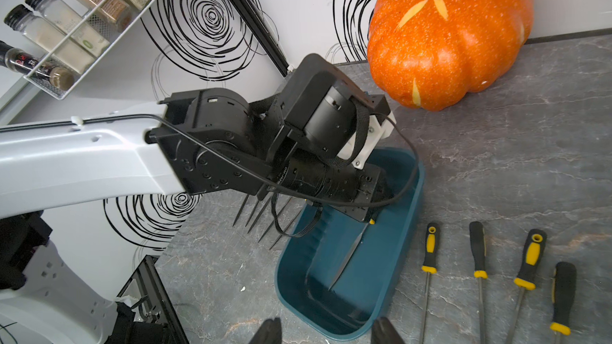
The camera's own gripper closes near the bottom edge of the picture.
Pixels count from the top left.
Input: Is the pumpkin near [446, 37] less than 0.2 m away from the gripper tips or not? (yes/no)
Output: No
